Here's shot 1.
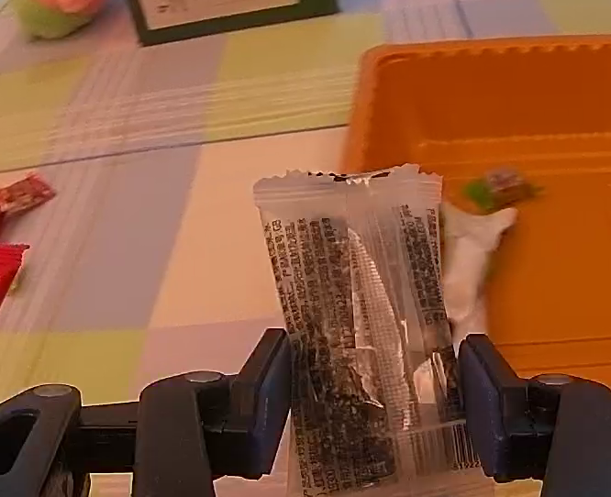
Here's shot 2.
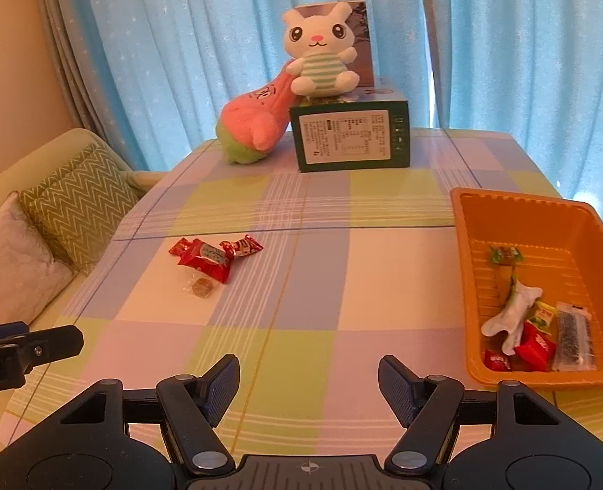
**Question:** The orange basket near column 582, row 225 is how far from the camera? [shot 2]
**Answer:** roughly 34.3 cm

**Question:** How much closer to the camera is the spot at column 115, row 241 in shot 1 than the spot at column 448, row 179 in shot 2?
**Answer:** 8.2 cm

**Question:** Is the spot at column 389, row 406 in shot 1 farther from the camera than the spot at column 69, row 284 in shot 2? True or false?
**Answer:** false

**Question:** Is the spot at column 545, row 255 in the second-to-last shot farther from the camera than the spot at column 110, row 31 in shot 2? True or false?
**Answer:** false

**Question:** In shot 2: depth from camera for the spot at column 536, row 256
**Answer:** roughly 37.2 cm

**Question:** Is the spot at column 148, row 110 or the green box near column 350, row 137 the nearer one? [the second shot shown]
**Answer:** the green box near column 350, row 137

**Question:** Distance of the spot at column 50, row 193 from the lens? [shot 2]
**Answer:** roughly 99.1 cm

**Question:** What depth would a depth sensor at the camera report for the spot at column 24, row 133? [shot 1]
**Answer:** roughly 59.0 cm

